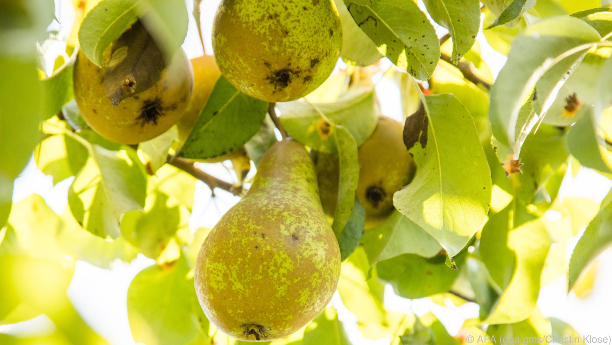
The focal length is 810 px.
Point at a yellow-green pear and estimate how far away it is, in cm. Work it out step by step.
Location: (270, 253)
Endpoints: (244, 339), (301, 144)
Size in the image = √((301 - 244)² + (339 - 144)²) = 203 px
Actual size ≈ 8.7 cm
Depth = focal length · actual size / size in the image = 810 · 8.7 / 203 = 34.7 cm
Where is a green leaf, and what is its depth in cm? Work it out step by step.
Location: (447, 176)
Endpoints: (445, 94), (451, 255)
Size in the image = √((451 - 445)² + (255 - 94)²) = 161 px
Actual size ≈ 7.5 cm
Depth = focal length · actual size / size in the image = 810 · 7.5 / 161 = 37.7 cm
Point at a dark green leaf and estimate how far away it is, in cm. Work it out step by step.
Location: (224, 122)
Endpoints: (185, 157), (251, 97)
Size in the image = √((251 - 185)² + (157 - 97)²) = 89 px
Actual size ≈ 4.7 cm
Depth = focal length · actual size / size in the image = 810 · 4.7 / 89 = 42.8 cm
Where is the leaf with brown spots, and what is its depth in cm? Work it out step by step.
Location: (133, 64)
Endpoints: (114, 105), (147, 32)
Size in the image = √((147 - 114)² + (105 - 32)²) = 80 px
Actual size ≈ 3.5 cm
Depth = focal length · actual size / size in the image = 810 · 3.5 / 80 = 35.4 cm
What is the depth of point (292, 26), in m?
0.343
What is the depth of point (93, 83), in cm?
38.1
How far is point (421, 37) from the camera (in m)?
0.363
